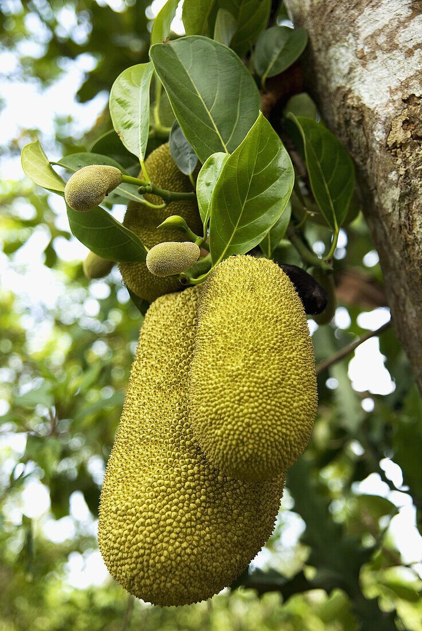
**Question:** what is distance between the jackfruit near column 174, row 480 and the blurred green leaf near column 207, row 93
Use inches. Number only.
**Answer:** 18.3

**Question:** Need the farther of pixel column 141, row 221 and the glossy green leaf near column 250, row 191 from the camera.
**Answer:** pixel column 141, row 221

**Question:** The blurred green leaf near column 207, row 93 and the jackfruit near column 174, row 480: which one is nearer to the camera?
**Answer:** jackfruit

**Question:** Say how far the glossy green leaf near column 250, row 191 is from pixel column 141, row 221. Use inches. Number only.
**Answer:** 7.1

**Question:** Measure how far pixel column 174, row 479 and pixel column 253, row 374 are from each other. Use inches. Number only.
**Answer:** 5.9

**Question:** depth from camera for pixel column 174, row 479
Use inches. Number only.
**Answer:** 28.5

